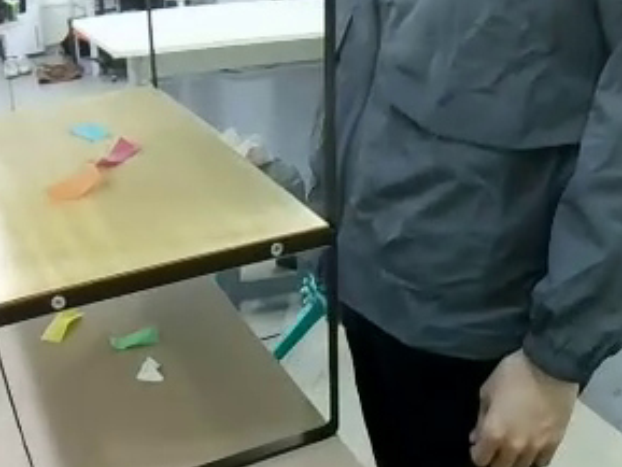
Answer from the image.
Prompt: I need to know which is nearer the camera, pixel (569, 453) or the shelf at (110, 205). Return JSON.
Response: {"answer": "shelf at (110, 205)"}

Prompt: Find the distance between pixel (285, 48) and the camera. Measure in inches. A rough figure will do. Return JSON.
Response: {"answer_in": 78}

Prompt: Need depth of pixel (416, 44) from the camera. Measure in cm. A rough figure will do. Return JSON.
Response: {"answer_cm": 61}

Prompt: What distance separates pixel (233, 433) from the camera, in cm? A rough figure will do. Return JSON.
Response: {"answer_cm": 54}

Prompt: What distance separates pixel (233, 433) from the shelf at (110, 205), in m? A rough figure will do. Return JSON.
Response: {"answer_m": 0.18}

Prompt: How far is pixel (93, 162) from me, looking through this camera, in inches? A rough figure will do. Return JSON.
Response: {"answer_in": 23}

